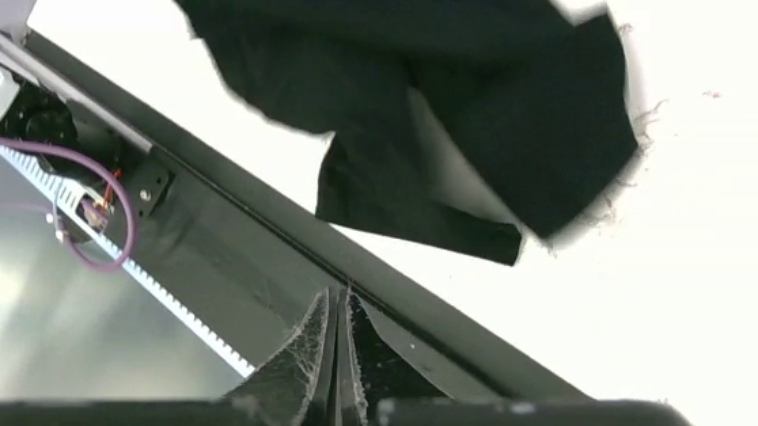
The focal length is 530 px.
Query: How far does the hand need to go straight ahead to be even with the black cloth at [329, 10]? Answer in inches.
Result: 14
